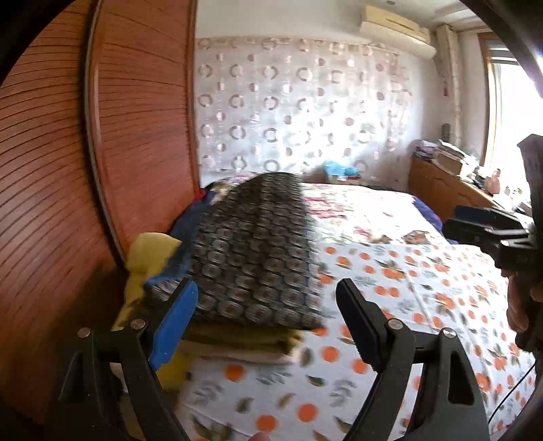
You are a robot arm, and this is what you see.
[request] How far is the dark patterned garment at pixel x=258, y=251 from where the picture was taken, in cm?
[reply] 22.8 cm
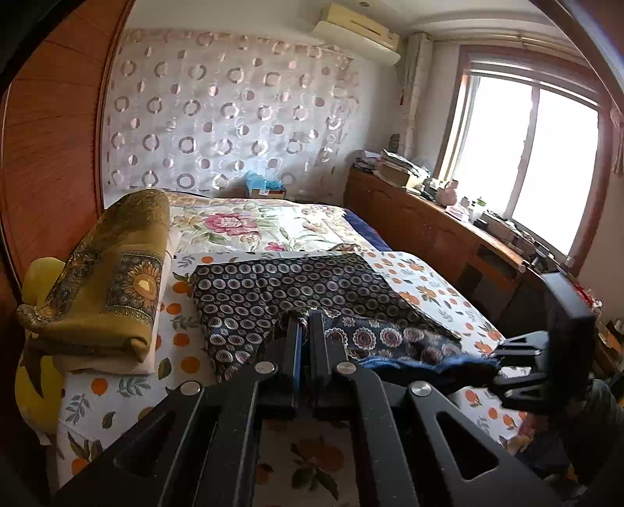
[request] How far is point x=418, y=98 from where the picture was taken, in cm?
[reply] 173.1 cm
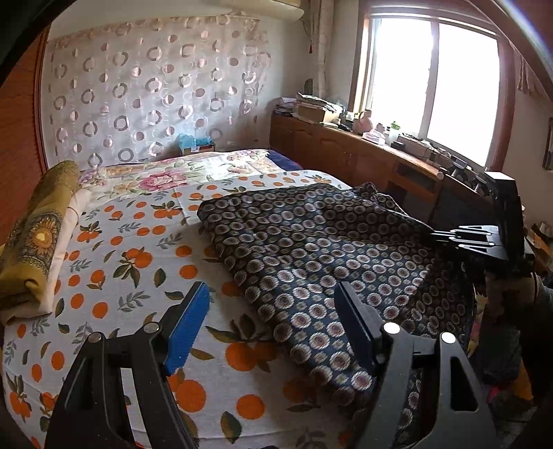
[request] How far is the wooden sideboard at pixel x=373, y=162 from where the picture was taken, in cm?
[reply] 136.0 cm
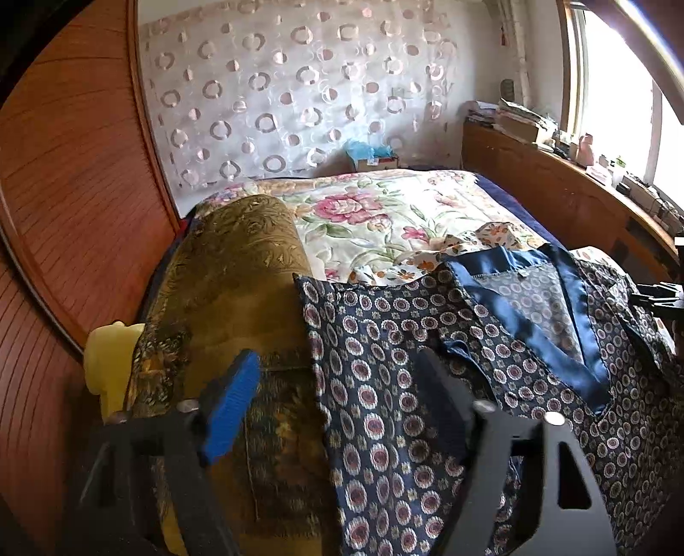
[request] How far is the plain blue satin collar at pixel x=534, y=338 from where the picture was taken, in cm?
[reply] 20.3 cm
